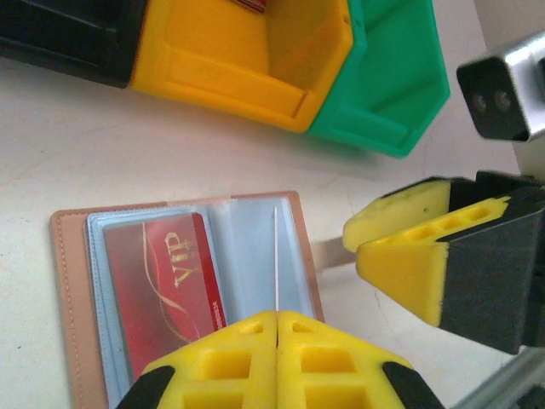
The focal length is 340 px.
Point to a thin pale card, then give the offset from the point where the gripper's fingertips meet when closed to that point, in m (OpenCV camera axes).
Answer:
(277, 256), offset (0.001, 0.000, 0.130)

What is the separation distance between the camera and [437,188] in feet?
0.587

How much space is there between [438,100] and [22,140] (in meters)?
0.292

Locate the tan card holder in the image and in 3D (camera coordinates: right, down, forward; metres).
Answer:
(68, 281), at (-0.098, 0.037, 0.159)

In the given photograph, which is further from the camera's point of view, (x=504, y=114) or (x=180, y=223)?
(x=180, y=223)

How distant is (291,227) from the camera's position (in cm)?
23.5

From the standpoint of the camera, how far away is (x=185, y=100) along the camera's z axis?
0.627 feet

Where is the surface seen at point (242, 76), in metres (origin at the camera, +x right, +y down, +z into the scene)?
(-0.018, -0.075, 0.196)

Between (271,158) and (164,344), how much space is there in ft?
0.476

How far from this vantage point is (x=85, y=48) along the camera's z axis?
155 millimetres

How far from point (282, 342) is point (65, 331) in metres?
0.133

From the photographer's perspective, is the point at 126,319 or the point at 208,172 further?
the point at 208,172

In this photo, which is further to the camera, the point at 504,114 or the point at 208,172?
the point at 208,172

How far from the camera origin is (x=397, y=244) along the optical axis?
0.456 feet

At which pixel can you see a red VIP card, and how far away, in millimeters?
(166, 290), 178 millimeters

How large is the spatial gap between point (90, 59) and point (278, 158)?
0.456 feet

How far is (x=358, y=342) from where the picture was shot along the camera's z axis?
2.83 inches

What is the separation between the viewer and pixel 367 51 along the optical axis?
339 mm

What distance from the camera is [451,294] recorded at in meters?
0.126

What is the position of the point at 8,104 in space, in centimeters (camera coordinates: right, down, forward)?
(-13.1, -4.9, 16.4)
